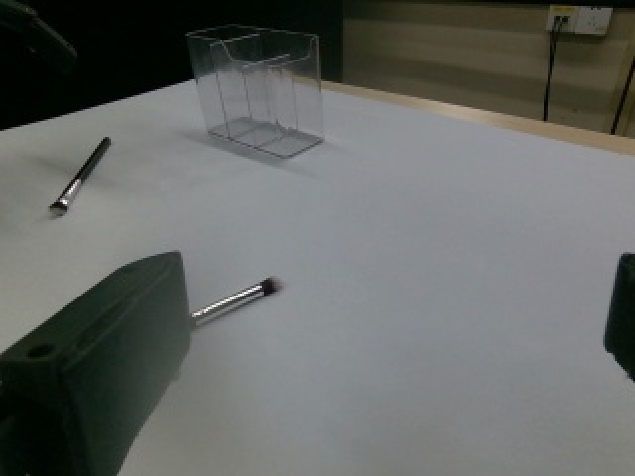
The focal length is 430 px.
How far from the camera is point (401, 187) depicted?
34.7 centimetres

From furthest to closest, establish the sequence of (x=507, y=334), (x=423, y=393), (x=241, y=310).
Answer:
(x=241, y=310) → (x=507, y=334) → (x=423, y=393)

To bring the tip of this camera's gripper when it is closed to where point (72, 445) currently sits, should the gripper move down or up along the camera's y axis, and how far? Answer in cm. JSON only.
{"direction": "down", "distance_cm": 2.1}

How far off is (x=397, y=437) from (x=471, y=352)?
5.8 cm

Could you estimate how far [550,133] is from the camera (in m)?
0.47

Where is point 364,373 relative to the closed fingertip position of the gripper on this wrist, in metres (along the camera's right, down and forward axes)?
(0.003, 0.058, 0.090)

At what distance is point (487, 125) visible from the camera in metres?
0.44

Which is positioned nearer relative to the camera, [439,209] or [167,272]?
[167,272]

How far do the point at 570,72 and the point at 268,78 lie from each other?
129.7cm

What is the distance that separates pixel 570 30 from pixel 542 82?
169 millimetres

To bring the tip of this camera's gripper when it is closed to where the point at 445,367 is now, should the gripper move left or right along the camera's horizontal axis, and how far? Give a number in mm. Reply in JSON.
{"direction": "right", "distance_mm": 41}

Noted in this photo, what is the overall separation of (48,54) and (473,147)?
0.38 meters

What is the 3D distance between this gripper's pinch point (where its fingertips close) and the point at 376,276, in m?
0.15

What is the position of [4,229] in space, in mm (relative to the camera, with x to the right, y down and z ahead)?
(-232, -7, 342)

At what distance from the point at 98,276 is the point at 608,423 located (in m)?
0.29

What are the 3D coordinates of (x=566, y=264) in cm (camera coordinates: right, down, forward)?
(15.2, 1.6, 25.0)

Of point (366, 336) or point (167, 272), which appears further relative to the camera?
point (366, 336)

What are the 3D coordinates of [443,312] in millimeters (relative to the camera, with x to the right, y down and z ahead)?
(68, 40, 229)

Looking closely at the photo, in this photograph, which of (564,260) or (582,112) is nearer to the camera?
(564,260)

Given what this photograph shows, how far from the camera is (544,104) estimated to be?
53.56 inches

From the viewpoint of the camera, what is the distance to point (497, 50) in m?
1.39

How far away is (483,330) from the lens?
215 mm

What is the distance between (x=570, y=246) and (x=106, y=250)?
0.31 meters

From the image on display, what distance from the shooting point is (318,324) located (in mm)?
231

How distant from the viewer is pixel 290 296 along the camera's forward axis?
0.25 meters

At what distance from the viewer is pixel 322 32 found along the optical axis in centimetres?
132.7

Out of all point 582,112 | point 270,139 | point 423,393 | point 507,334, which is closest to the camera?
point 423,393
